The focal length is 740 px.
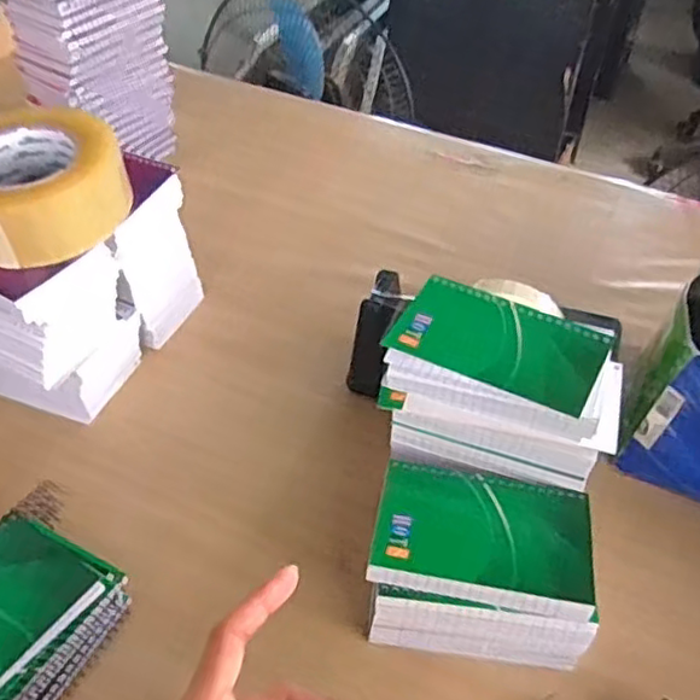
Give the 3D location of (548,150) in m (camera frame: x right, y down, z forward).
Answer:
(0.654, -0.658, 2.437)

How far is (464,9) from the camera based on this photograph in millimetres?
2394

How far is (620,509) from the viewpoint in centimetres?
55.1

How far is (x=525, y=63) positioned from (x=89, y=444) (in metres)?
2.12

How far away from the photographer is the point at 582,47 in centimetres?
218.3

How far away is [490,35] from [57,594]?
2.35m

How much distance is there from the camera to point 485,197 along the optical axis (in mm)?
882

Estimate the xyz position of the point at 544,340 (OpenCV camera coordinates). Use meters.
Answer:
(0.125, -0.006, 0.475)

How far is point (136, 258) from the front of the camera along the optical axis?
606mm

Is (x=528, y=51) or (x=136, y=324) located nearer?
(x=136, y=324)

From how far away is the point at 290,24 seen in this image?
1231 millimetres

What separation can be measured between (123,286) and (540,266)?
45.1 cm

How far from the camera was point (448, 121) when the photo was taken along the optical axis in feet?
8.43

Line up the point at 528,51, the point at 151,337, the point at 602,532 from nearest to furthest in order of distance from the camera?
the point at 602,532 < the point at 151,337 < the point at 528,51

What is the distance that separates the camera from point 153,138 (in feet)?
2.96

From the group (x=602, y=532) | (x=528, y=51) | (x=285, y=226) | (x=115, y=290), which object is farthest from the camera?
(x=528, y=51)

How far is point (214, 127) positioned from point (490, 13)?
5.641ft

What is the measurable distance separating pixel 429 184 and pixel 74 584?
24.92 inches

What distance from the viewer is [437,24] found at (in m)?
2.45

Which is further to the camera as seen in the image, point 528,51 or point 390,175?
point 528,51

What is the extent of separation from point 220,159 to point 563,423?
64.7cm

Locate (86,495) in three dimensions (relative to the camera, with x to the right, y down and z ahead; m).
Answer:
(-0.210, 0.116, 0.588)

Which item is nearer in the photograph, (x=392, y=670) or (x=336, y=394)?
(x=392, y=670)
